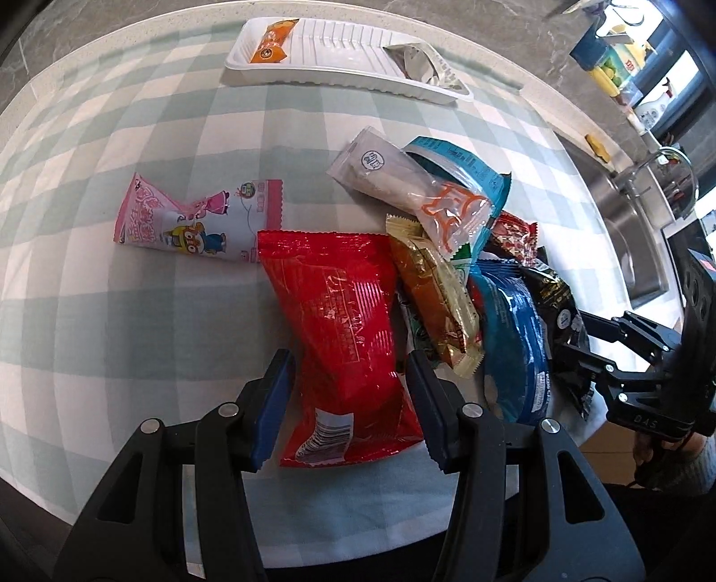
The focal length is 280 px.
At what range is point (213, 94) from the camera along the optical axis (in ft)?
0.61

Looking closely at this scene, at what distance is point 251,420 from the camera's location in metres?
0.07

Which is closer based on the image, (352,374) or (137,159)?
(352,374)

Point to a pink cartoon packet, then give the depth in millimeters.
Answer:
(196, 220), 141 millimeters

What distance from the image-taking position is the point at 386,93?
235 millimetres

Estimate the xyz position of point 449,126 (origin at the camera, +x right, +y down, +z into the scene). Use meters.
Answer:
(0.102, -0.169, 0.238)

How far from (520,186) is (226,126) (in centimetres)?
28.5

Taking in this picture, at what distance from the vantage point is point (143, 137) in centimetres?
15.4

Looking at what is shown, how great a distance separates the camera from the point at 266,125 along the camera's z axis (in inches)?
7.11

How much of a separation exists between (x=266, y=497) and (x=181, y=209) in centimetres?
17.8

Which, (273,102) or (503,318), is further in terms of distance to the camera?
(273,102)

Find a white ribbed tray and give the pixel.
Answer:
[339, 49]

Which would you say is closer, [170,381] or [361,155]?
[170,381]

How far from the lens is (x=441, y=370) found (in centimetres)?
16.0

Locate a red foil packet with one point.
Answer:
(344,331)

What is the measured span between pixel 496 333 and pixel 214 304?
169 mm

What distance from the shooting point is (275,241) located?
0.413 feet

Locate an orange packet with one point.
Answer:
(270, 43)

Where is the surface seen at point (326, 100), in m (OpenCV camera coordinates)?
(-0.022, -0.170, 0.207)

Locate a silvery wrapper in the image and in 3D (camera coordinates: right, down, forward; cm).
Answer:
(420, 62), at (9.4, -30.3, 26.8)

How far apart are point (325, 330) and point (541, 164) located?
0.36 m

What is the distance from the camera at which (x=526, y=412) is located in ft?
0.45
